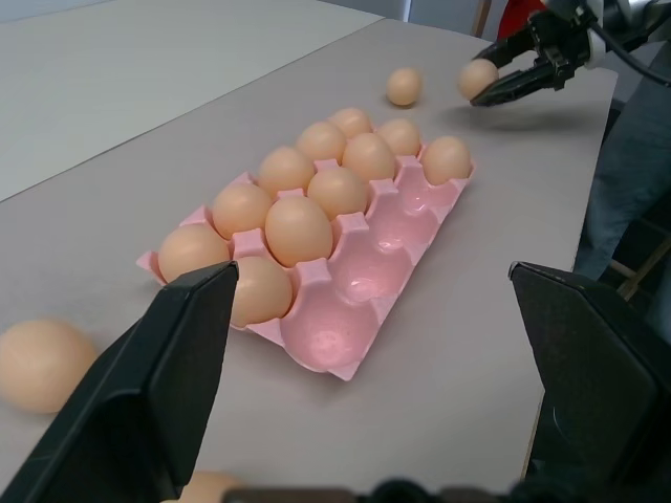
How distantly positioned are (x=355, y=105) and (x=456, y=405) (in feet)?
1.100

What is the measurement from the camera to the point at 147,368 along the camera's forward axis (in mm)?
61

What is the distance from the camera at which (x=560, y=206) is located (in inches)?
12.93

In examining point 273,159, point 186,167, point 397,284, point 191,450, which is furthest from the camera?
point 186,167

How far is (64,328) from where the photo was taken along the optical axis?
18.8 centimetres

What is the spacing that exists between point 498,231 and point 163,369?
0.284m

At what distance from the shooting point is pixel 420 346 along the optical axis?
8.87 inches

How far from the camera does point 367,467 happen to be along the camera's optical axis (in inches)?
6.87

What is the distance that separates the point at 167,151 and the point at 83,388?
317 millimetres

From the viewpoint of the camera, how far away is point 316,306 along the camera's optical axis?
0.720 ft

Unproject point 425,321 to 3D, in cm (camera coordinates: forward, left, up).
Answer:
(23.9, -5.2, -3.9)

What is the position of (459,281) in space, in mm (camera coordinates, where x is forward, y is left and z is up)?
(264, -79, -18)

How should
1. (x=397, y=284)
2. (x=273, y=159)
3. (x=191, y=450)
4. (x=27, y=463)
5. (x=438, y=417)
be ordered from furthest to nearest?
(x=273, y=159) → (x=397, y=284) → (x=438, y=417) → (x=191, y=450) → (x=27, y=463)

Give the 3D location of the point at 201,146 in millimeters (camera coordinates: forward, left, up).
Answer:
(352, 114, 92)

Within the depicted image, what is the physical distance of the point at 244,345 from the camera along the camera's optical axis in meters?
0.219

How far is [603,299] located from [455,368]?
151 millimetres

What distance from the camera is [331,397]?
19.8 centimetres

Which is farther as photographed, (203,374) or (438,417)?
(438,417)

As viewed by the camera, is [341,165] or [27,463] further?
[341,165]

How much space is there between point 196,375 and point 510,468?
0.533 ft

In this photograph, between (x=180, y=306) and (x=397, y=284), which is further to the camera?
(x=397, y=284)

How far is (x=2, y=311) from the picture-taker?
0.706 ft

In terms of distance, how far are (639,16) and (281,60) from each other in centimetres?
36.7
